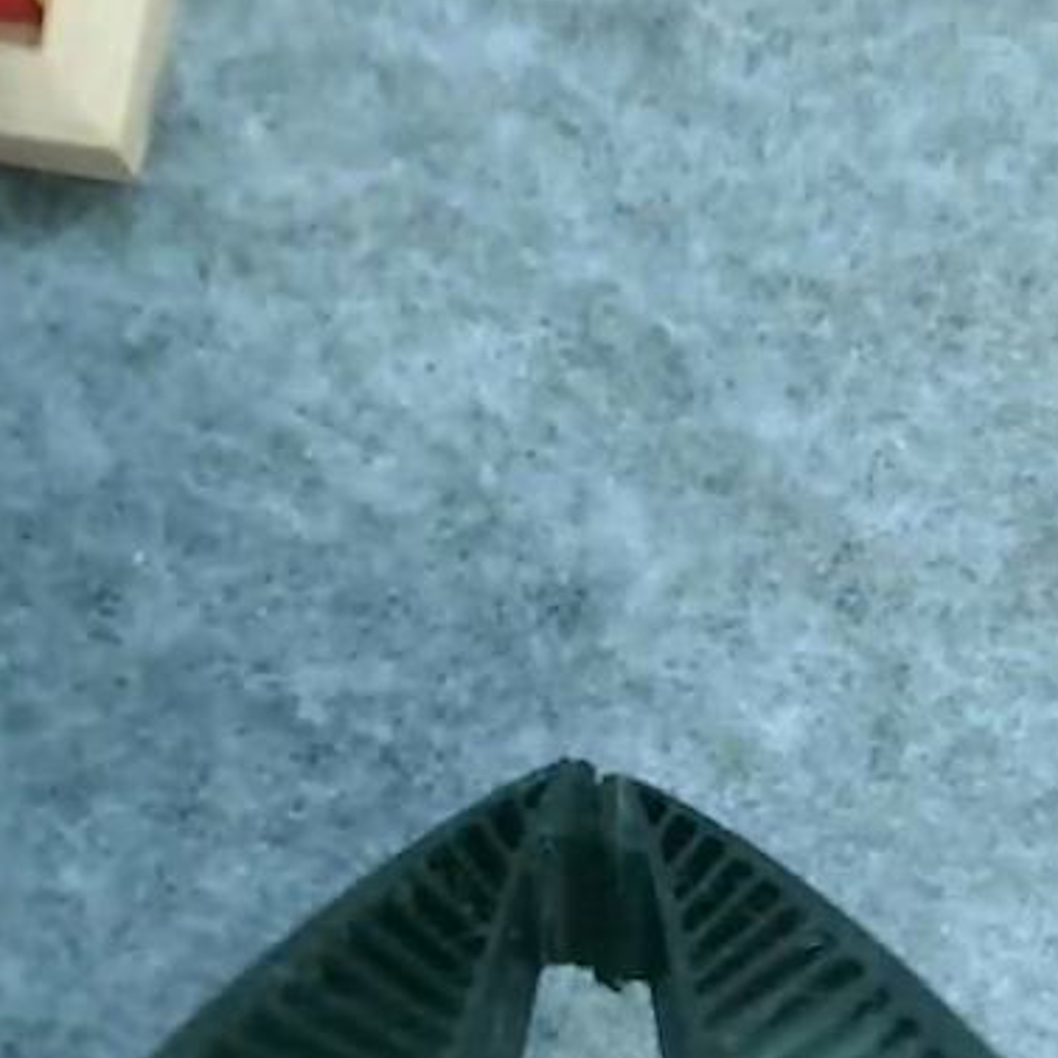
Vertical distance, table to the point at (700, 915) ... 2.9 centimetres
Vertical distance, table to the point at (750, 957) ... 3.6 centimetres
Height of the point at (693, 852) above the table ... 2.3 centimetres
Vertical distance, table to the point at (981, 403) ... 0.0 centimetres
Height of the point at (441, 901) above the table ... 2.9 centimetres
